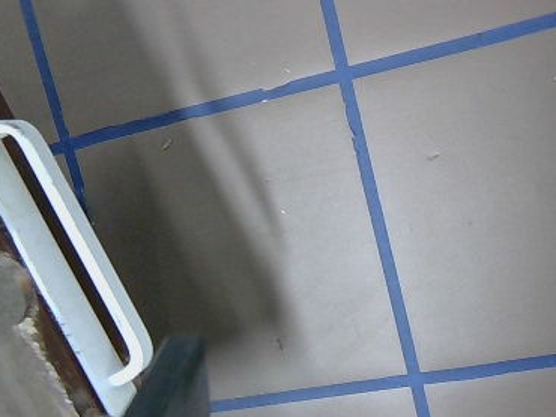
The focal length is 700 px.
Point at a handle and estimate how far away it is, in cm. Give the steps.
Pixel: (39, 251)
Opposite edges: (26, 264), (91, 229)
Size in the image = √((91 - 26)² + (264 - 229)²) = 74 px
True size ≈ 3.9 cm
Distance from the camera = focal length · true size / size in the image = 700 · 3.9 / 74 = 36.9 cm
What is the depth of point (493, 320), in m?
0.509
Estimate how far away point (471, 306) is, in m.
0.512
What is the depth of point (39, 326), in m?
0.383
